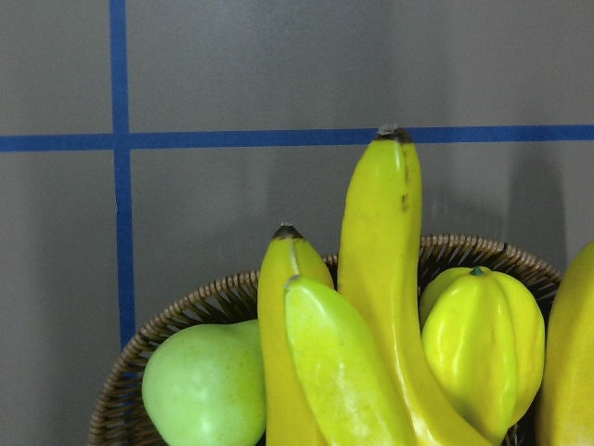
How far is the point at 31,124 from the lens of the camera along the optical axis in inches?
10.65

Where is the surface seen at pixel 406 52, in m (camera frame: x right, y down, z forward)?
(0.070, -0.108, 0.275)

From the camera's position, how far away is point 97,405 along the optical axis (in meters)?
0.238

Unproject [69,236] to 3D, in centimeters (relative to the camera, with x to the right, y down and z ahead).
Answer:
(-14.7, 1.0, 27.5)

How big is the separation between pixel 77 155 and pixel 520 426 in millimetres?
324

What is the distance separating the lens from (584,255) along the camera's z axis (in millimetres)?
205

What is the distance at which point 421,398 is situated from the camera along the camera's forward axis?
20.4cm

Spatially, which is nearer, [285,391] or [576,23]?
[285,391]

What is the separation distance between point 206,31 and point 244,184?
3.91 inches

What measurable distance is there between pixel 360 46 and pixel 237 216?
0.134 m

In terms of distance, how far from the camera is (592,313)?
19.7 centimetres

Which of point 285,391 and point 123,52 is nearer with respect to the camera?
point 285,391

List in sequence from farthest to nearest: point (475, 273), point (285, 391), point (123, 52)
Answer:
1. point (123, 52)
2. point (475, 273)
3. point (285, 391)

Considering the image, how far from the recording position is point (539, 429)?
0.795ft

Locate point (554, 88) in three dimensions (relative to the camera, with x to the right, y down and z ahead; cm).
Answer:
(16.8, -8.7, 27.8)

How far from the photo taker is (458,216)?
0.922 feet

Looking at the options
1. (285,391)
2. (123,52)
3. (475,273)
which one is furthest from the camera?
(123,52)

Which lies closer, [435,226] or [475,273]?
[475,273]

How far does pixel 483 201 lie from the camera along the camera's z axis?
281 millimetres

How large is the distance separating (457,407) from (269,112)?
202mm

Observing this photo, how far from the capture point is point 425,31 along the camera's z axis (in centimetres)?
27.4

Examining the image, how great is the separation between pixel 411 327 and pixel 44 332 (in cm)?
23.2

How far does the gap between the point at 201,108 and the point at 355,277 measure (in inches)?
5.93
